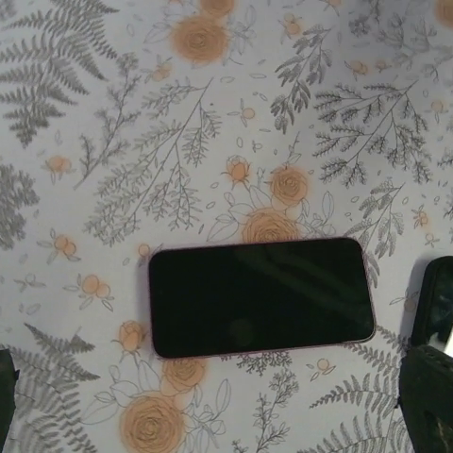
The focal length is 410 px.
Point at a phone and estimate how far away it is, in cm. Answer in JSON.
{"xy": [247, 297], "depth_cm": 27.0}
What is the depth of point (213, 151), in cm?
30.6
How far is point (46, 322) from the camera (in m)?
0.271
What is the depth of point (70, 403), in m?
0.258
